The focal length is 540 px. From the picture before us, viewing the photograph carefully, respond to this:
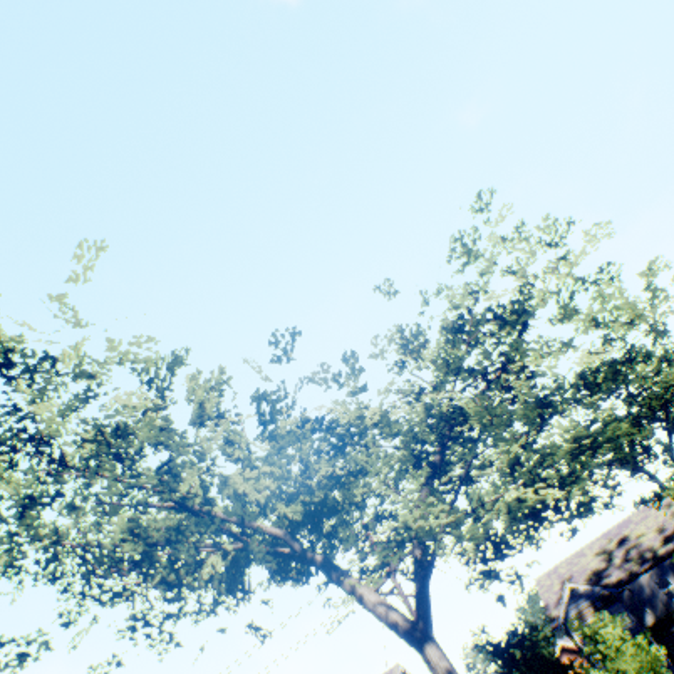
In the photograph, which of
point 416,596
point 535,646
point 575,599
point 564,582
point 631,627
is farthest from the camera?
point 564,582

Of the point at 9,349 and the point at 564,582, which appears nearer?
the point at 9,349

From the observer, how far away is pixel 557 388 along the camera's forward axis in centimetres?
1072

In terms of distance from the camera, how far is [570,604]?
37908 millimetres

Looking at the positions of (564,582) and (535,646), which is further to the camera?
(564,582)

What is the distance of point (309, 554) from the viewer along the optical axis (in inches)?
457

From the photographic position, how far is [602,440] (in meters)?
9.69

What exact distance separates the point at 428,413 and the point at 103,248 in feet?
22.7

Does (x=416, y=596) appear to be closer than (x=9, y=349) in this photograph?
No

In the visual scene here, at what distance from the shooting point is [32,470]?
29.7 feet

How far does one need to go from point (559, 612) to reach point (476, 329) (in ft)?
114

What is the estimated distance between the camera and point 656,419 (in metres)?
28.4

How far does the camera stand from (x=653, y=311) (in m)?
11.6

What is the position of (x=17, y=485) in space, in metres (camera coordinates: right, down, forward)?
(-7.04, 3.30, 11.10)

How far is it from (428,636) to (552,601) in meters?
38.9

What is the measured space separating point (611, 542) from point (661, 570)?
553 centimetres

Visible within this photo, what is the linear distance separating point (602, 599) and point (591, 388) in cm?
3472

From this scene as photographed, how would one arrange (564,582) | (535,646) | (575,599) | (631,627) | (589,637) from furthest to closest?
(564,582), (575,599), (631,627), (589,637), (535,646)

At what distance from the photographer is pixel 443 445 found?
40.8 ft

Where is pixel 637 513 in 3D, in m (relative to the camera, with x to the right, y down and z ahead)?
(24.25, 14.62, 43.13)

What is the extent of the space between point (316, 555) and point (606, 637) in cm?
1835

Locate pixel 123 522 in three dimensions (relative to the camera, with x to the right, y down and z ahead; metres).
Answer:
(-3.47, 3.02, 8.17)

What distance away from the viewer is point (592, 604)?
122ft
